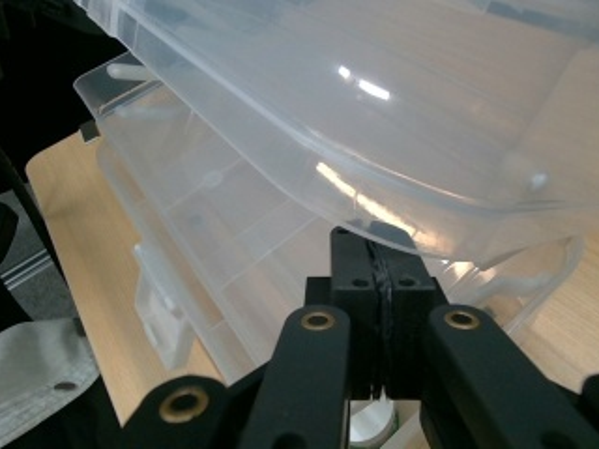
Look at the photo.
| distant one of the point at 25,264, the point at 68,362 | The point at 25,264. |
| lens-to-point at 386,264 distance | 0.088 metres. |
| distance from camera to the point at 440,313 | 0.071 metres. |
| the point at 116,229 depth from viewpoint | 0.430 metres. |
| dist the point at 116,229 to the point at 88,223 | 0.039 metres. |
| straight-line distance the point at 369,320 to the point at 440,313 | 0.014 metres. |
